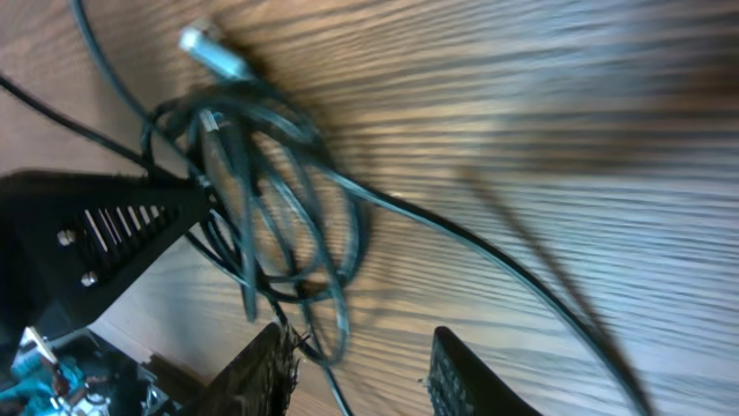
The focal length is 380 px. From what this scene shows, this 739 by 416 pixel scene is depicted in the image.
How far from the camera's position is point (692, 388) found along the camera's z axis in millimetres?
114

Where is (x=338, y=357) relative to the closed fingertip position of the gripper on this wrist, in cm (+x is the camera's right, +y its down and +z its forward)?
(-1.6, 5.6, 12.9)

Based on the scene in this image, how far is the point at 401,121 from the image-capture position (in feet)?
0.423

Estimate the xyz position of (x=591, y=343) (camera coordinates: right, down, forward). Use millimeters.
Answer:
(76, 46, 125)

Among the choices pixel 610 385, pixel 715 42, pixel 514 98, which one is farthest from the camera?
pixel 610 385

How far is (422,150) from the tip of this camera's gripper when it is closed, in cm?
6.7

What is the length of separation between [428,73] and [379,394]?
0.182 metres

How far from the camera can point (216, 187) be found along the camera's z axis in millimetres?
212

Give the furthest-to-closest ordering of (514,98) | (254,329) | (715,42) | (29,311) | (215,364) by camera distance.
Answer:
(215,364) > (254,329) > (29,311) > (514,98) > (715,42)

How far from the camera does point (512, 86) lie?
0.104m

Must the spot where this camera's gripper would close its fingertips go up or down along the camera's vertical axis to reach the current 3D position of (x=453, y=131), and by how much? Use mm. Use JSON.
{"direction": "up", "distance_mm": 59}

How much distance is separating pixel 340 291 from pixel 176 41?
0.474 ft

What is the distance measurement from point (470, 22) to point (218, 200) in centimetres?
16.4

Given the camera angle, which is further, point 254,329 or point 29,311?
point 254,329

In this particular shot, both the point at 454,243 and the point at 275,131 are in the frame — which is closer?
the point at 454,243

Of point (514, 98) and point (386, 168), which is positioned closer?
point (514, 98)

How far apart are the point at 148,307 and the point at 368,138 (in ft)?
1.269

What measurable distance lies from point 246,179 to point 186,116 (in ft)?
0.154

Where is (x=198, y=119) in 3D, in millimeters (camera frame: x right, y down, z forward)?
(-85, -44, 188)

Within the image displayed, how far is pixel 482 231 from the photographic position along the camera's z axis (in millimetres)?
130

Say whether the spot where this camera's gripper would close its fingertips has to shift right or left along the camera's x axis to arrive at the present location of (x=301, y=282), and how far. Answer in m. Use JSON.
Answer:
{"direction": "left", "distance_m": 0.036}

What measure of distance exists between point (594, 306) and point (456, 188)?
0.189 ft

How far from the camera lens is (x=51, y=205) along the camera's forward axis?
0.148 metres

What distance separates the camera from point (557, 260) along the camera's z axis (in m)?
0.120

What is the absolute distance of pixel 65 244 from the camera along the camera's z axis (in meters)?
0.155

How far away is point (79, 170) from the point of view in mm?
336

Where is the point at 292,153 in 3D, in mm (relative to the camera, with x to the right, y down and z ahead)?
(-32, -23, 165)
